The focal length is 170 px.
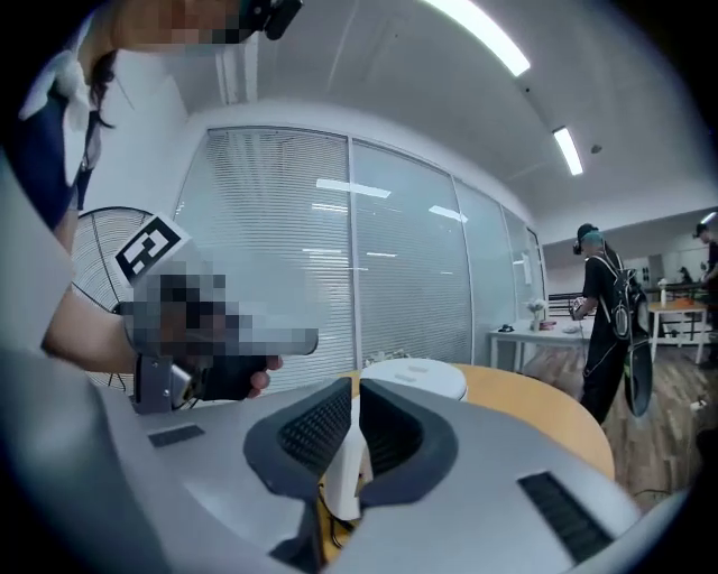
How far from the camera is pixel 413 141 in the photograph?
47.42 inches

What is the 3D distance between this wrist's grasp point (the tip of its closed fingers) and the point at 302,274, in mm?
807

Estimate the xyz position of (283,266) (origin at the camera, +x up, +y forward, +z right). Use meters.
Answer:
(0.123, 0.815, -0.382)

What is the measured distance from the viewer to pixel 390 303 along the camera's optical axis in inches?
40.30

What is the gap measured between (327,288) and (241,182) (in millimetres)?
786

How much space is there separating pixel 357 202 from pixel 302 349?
104.0cm

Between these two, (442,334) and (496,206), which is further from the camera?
(496,206)

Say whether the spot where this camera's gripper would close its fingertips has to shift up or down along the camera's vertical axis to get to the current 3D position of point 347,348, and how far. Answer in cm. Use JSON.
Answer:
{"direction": "down", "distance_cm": 27.1}

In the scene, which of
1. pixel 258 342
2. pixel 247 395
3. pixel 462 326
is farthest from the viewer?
pixel 462 326

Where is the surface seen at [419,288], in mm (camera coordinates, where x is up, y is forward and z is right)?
(11, 1109, 411)

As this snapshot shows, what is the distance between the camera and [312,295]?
86.4 cm

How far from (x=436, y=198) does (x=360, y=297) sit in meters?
1.071

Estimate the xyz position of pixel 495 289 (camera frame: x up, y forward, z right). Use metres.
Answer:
(0.006, 1.471, 1.416)

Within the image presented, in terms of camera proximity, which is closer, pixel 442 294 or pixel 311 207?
pixel 311 207

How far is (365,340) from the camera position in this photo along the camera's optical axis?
95.2cm

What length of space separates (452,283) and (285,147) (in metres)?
1.526

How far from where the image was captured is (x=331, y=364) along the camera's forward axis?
34.67 inches

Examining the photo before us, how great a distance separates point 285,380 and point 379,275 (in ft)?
2.606

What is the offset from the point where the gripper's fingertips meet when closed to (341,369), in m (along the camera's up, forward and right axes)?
(-0.393, 0.793, -0.087)

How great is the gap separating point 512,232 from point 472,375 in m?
2.275

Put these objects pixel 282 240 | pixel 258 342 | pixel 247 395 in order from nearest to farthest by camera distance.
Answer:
pixel 258 342 < pixel 247 395 < pixel 282 240

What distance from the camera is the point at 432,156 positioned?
4.177 feet

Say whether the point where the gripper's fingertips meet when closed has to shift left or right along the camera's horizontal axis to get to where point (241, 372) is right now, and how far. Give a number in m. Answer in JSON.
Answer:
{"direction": "left", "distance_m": 0.096}

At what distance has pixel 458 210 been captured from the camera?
1332 millimetres

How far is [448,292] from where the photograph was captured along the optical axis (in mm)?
1209

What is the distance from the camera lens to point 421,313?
3.624 feet

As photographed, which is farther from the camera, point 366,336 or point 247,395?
point 366,336
